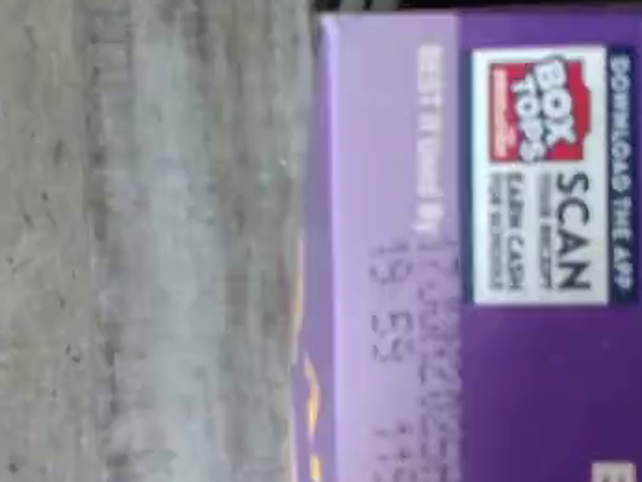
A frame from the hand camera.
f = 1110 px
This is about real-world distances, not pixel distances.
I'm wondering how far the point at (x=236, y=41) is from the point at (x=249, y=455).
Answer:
Straight line: 15.1cm.
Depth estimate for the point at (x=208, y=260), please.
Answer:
Depth: 40.5cm.
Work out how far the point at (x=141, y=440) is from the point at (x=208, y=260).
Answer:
Close to 7.0cm.
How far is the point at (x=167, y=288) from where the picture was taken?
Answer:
Approximately 40.3cm.
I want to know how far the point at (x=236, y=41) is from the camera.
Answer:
I'd estimate 41.4cm.
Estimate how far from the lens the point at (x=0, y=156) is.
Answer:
Close to 40.1cm.
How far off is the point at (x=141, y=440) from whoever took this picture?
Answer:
Its depth is about 39.6cm.
